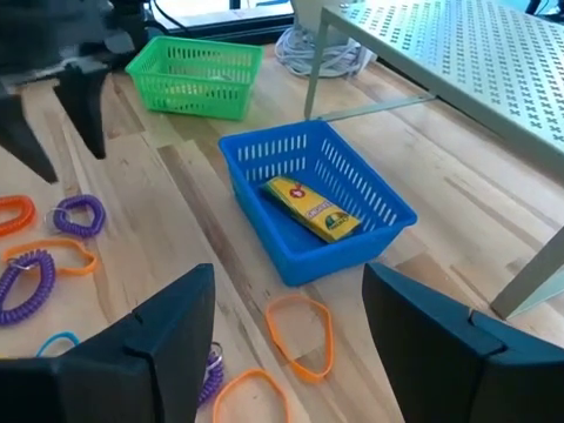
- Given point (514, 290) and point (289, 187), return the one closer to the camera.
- Point (514, 290)
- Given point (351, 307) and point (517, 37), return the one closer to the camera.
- Point (351, 307)
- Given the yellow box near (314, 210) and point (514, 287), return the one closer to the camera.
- Point (514, 287)
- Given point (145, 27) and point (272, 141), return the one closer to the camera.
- Point (272, 141)
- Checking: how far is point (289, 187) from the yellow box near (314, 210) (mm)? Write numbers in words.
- Thirty-eight millimetres
